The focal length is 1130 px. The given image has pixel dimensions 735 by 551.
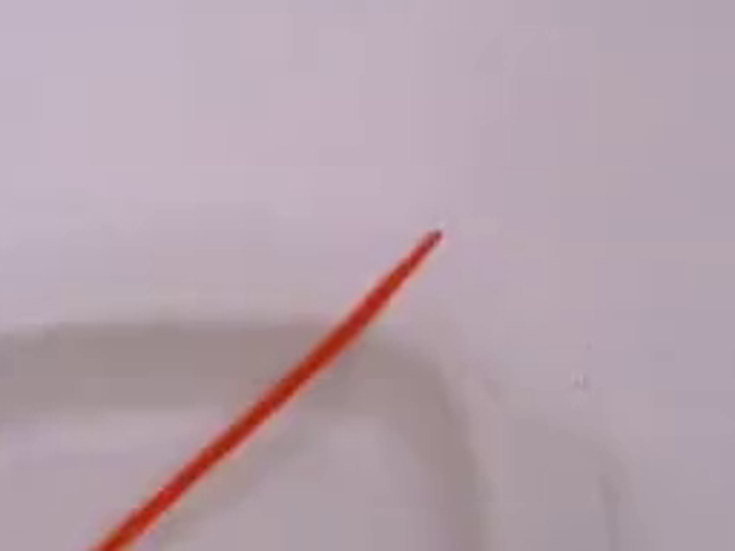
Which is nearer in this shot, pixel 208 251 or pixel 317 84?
pixel 208 251

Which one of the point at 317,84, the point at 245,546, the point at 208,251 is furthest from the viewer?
the point at 317,84

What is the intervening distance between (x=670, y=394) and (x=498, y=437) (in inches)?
2.90

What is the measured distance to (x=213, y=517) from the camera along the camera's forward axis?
1.031 ft

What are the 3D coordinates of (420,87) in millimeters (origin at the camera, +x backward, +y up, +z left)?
(-395, 66, -19)

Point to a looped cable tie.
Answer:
[176,492]

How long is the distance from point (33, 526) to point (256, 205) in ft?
0.403

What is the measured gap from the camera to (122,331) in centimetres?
31.2

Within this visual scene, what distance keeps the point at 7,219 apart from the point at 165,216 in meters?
0.052

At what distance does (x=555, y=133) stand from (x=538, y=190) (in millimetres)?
25

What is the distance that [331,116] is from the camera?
0.389 metres

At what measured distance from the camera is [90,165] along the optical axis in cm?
38.2

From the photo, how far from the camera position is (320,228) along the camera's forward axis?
1.198 ft

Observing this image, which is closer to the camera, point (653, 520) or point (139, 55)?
point (653, 520)

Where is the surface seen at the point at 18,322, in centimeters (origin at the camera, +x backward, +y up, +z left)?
(-30.8, -1.3, 9.5)

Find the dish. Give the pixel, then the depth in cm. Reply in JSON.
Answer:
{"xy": [552, 532], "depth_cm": 27.2}

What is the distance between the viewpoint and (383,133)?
0.384 meters

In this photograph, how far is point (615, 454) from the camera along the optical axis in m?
0.322

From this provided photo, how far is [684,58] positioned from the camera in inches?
15.67
